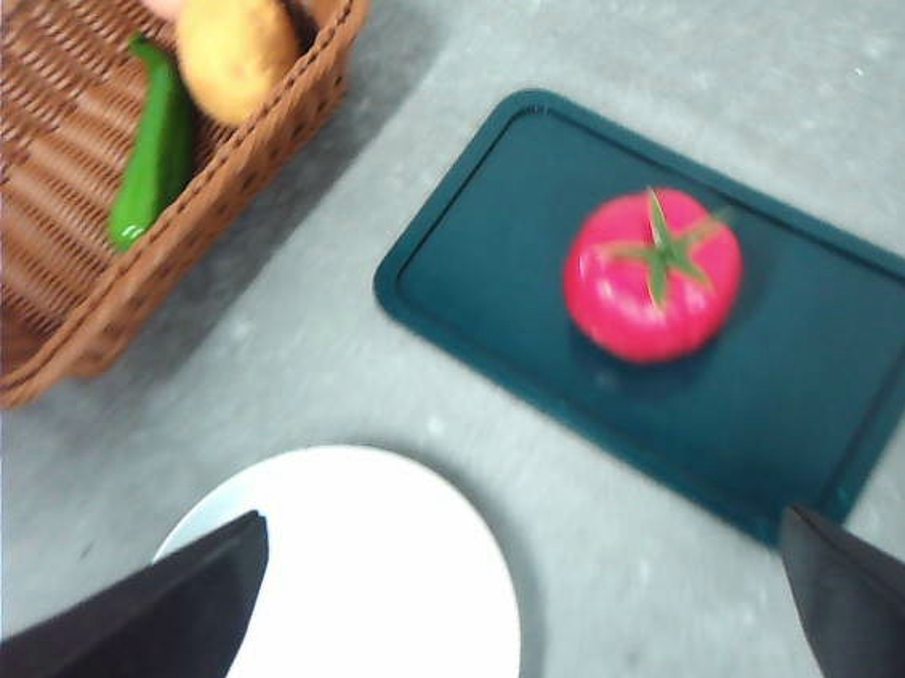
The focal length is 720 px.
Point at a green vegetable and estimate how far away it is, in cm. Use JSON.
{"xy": [152, 153], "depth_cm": 39.0}
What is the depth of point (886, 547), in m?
0.330
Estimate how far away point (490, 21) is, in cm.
44.2
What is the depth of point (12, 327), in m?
0.397
